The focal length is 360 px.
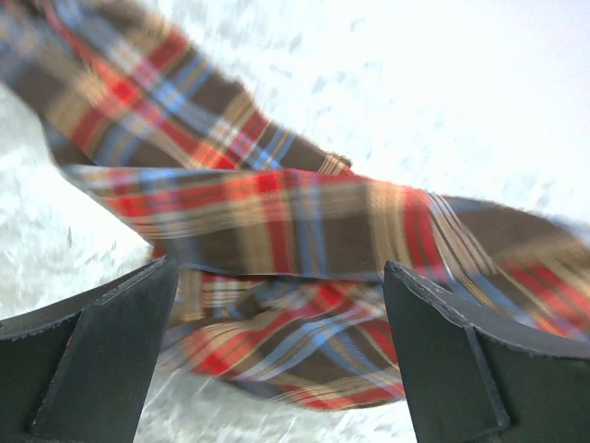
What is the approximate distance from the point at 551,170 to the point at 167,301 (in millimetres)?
714

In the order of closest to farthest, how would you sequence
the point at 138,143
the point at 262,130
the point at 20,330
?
the point at 20,330
the point at 138,143
the point at 262,130

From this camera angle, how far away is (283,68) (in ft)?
1.386

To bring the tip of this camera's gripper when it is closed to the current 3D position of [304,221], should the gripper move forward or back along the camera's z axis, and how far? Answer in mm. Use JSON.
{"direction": "forward", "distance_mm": 157}

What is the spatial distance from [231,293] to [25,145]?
0.220m

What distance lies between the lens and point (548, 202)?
0.623m

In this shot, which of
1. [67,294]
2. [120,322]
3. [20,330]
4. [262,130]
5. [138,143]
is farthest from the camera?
[262,130]

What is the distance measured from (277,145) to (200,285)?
0.172m

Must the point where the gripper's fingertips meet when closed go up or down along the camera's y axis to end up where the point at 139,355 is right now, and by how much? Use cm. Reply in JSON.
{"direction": "down", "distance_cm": 2.5}

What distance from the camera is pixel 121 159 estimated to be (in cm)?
33.0

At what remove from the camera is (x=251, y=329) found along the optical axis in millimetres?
331

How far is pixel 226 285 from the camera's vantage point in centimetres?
34.2

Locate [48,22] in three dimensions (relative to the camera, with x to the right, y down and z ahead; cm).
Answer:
(-22.1, -18.1, 32.2)

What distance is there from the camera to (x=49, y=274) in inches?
11.85

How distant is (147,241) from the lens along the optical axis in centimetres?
33.5

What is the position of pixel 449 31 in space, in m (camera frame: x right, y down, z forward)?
(0.238, -0.293, 0.546)

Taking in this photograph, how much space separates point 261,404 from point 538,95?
0.638 meters

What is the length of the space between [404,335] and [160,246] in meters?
0.257

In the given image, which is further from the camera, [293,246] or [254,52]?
[254,52]

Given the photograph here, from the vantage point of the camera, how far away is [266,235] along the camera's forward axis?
0.313m

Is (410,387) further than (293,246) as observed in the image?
No

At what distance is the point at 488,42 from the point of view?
0.562 metres

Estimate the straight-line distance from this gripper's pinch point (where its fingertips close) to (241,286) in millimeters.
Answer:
205

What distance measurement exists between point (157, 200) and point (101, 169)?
0.059 meters

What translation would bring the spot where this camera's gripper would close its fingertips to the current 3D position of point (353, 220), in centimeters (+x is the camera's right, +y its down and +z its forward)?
(5.5, -2.1, 14.9)

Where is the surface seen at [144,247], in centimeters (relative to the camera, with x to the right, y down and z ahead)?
(-13.9, 2.2, 33.5)
